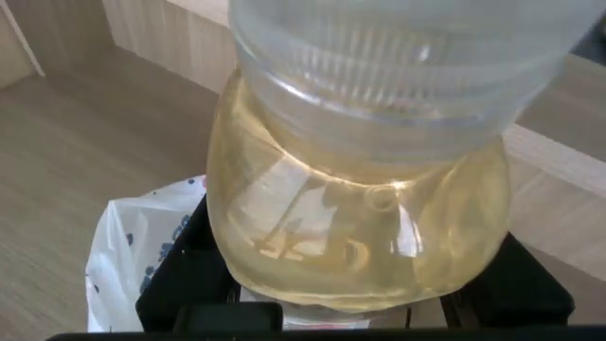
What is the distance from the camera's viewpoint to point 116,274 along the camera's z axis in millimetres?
186

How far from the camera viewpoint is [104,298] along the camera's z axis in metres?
0.179

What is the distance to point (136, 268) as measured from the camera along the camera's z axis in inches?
7.52
